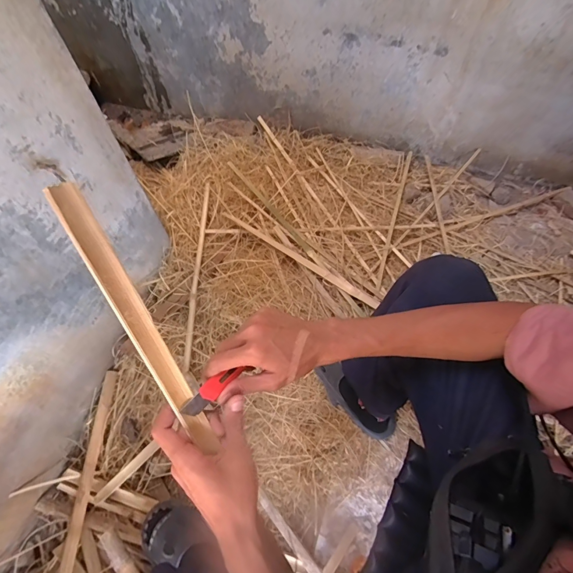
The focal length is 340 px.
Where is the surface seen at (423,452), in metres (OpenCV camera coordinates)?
(0.257, 0.313, 0.636)

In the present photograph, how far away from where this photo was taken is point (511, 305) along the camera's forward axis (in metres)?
0.440

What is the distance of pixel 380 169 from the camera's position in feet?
4.161

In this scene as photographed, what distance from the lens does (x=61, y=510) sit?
813mm

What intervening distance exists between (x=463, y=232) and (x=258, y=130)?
34.61 inches

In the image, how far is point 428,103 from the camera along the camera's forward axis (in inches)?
44.92

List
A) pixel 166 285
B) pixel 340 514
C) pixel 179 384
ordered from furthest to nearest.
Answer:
pixel 166 285
pixel 340 514
pixel 179 384

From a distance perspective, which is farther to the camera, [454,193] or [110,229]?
[454,193]

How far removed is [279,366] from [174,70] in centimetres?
139.6

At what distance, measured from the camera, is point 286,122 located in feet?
4.437

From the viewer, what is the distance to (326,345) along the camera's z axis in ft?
1.347

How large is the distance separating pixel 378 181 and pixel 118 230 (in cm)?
89.4

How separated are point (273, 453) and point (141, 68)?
150.9cm

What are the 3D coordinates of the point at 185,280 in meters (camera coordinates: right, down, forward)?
(-0.315, -0.020, 1.052)

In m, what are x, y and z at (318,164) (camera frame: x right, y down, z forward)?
(0.120, -0.457, 1.262)

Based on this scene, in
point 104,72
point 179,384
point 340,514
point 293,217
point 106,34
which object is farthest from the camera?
point 104,72

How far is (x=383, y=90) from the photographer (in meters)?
1.146

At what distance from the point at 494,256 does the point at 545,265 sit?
16.3cm

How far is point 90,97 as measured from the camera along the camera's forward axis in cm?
66.1

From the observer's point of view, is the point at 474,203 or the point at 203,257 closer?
the point at 203,257

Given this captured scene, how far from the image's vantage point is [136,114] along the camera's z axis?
4.991 feet

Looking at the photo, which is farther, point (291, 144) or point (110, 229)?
point (291, 144)

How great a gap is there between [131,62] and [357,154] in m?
0.983
